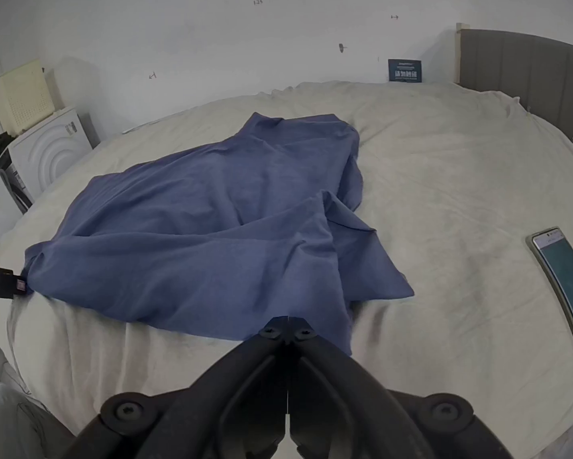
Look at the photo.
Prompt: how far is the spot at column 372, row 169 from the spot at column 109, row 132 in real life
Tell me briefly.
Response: Estimated: 165.3 cm.

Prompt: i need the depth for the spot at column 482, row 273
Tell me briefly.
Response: Approximately 15.9 cm.

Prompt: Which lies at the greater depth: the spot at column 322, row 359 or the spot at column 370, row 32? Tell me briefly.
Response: The farther one is the spot at column 370, row 32.

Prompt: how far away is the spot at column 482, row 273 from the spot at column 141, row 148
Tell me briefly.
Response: Approximately 82.9 cm.

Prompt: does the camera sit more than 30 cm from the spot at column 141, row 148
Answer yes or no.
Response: Yes

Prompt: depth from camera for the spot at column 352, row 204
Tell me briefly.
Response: Approximately 24.3 cm.

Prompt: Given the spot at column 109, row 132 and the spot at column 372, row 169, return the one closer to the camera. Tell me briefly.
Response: The spot at column 372, row 169 is nearer the lens.

